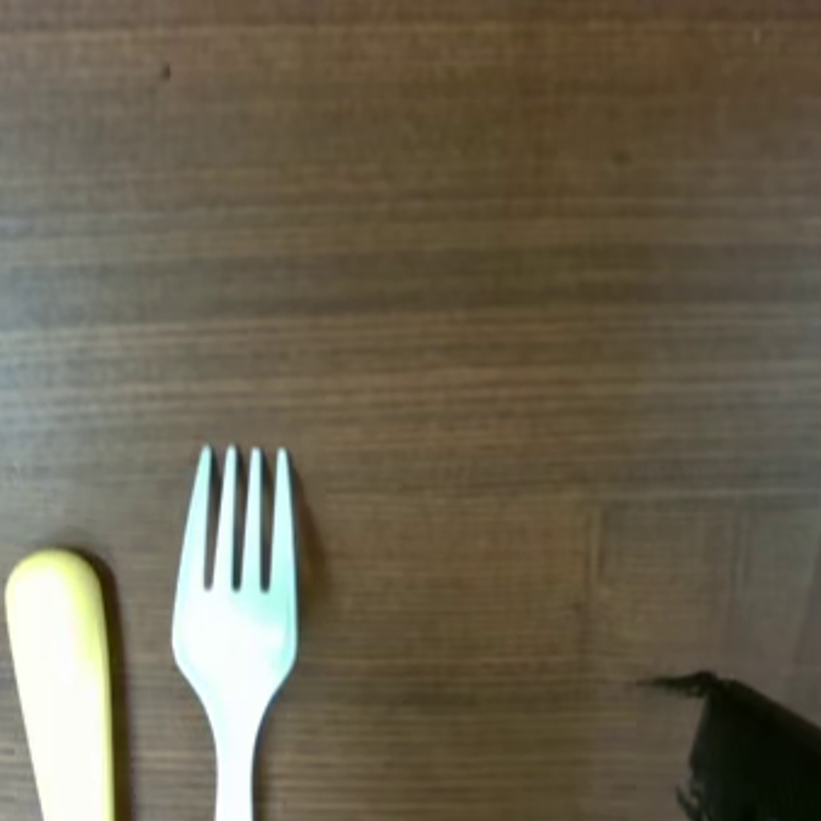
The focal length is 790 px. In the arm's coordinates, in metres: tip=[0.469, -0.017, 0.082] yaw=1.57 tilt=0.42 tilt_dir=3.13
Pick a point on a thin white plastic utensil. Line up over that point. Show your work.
Thin white plastic utensil: at (236, 620)
Where the gripper would land: (319, 566)
Gap right in the image ≈ -0.019 m
Gap up in the image ≈ -0.012 m
Image right, in the arm's axes = (cos(yaw), sin(yaw)) = (cos(1.57), sin(1.57)) = (0.001, 1.000)
Image up, in the arm's axes = (-sin(yaw), cos(yaw)) = (-1.000, 0.001)
Move = gap right × image right + gap up × image up = -0.019 × (0.001, 1.000) + (-0.012) × (-1.000, 0.001) = (0.012, -0.019) m
Goal = tip + move = (0.469, -0.017) + (0.012, -0.019) = (0.481, -0.036) m
Distance to move = √(0.012² + (-0.019)²) = 0.022 m
Already lined up (within 0.02 m)? 0.022 ≥ 0.02, so no
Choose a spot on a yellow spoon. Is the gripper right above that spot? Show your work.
Yellow spoon: at (52, 584)
Where the gripper would land: (319, 566)
Gap right in the image ≈ -0.061 m
Gap up in the image ≈ -0.004 m
Image right, in the arm's axes = (cos(yaw), sin(yaw)) = (cos(1.57), sin(1.57)) = (0.001, 1.000)
Image up, in the arm's axes = (-sin(yaw), cos(yaw)) = (-1.000, 0.001)
Move = gap right × image right + gap up × image up = -0.061 × (0.001, 1.000) + (-0.004) × (-1.000, 0.001) = (0.004, -0.061) m
Goal = tip + move = (0.469, -0.017) + (0.004, -0.061) = (0.473, -0.078) m
Distance to move = √(0.004² + (-0.061)²) = 0.061 m
Lined up (within 0.02 m)? 0.061 ≥ 0.02, so no
